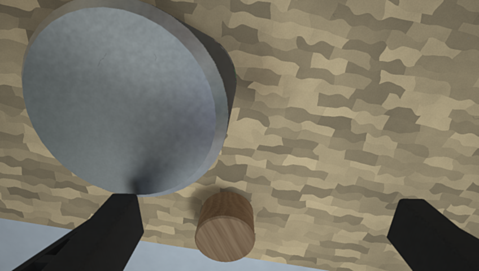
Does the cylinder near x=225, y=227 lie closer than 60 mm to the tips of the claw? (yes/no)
No

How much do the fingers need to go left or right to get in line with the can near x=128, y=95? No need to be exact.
Left: 48 mm

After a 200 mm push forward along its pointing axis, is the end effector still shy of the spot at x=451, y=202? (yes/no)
No

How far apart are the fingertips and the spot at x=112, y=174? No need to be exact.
62 mm

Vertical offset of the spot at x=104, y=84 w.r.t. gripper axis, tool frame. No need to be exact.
Up: 49 mm

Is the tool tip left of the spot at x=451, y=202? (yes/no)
Yes

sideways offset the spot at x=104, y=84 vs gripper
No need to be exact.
Left: 55 mm

